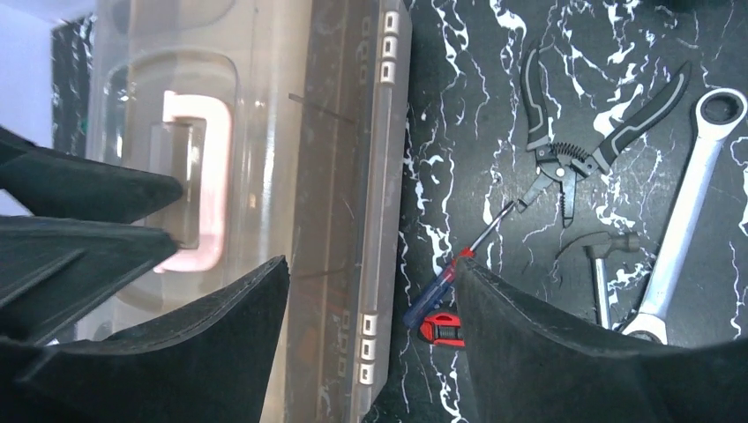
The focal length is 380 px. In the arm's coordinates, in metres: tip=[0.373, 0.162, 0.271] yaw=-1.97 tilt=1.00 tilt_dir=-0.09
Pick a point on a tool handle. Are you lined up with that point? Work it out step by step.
Tool handle: pixel (534, 99)
Spot straight below the gripper: (474, 244)
Gap right in the image ≈ 0.059 m
Gap up in the image ≈ 0.135 m
Image right, in the arm's axes = (cos(yaw), sin(yaw)) = (cos(-1.97), sin(-1.97)) = (-0.389, -0.921)
Image up, in the arm's axes = (-sin(yaw), cos(yaw)) = (0.921, -0.389)
Move = gap right × image right + gap up × image up = 0.059 × (-0.389, -0.921) + 0.135 × (0.921, -0.389) = (0.101, -0.107) m
Goal = tip + move = (0.373, 0.162) + (0.101, -0.107) = (0.474, 0.055) m
Length of the move = √(0.101² + (-0.107)²) = 0.147 m
Lined up (within 0.02 m)? 0.147 ≥ 0.02, so no
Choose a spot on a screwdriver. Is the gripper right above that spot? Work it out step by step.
Screwdriver: pixel (437, 288)
Spot straight below the gripper: (474, 244)
Gap right in the image ≈ -0.034 m
Gap up in the image ≈ -0.043 m
Image right, in the arm's axes = (cos(yaw), sin(yaw)) = (cos(-1.97), sin(-1.97)) = (-0.389, -0.921)
Image up, in the arm's axes = (-sin(yaw), cos(yaw)) = (0.921, -0.389)
Move = gap right × image right + gap up × image up = -0.034 × (-0.389, -0.921) + (-0.043) × (0.921, -0.389) = (-0.026, 0.048) m
Goal = tip + move = (0.373, 0.162) + (-0.026, 0.048) = (0.347, 0.210) m
Length of the move = √((-0.026)² + 0.048²) = 0.055 m
Lined up (within 0.02 m)? 0.055 ≥ 0.02, so no
